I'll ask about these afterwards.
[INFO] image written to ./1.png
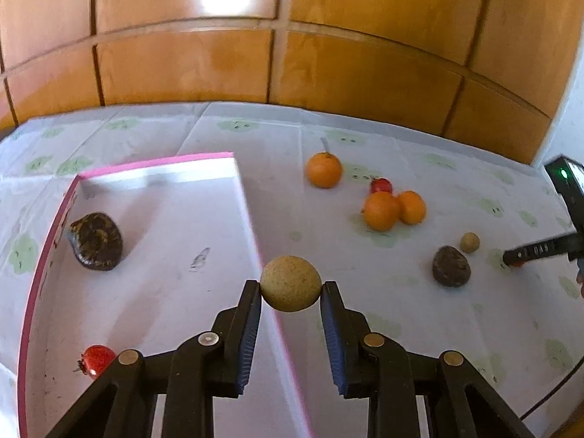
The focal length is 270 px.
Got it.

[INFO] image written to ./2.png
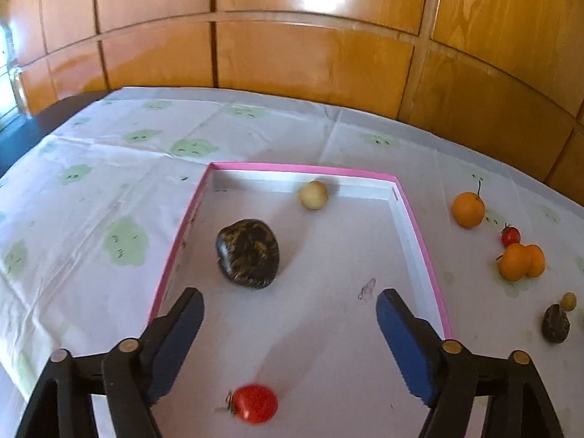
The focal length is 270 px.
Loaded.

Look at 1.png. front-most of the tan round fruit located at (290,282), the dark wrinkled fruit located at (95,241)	tan round fruit
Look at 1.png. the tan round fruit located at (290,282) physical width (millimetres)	27
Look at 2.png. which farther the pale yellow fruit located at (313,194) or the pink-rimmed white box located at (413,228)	pale yellow fruit
